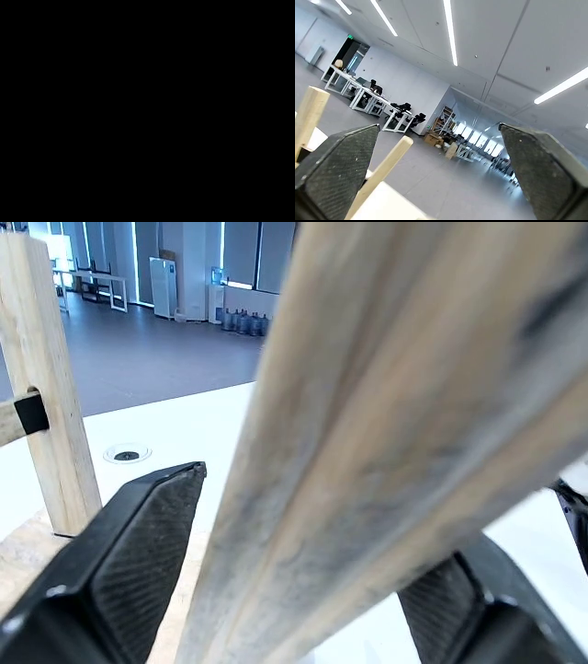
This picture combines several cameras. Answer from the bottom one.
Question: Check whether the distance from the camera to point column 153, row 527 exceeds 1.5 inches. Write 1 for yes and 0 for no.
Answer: 1

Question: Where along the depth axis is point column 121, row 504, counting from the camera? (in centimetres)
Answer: 6.4 centimetres

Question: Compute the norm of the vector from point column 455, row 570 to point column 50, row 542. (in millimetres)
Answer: 295 millimetres

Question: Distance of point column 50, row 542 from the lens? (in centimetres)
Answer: 23.0 centimetres

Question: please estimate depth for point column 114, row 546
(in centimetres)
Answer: 5.5 centimetres

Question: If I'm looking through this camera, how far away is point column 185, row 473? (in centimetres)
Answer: 8.3 centimetres

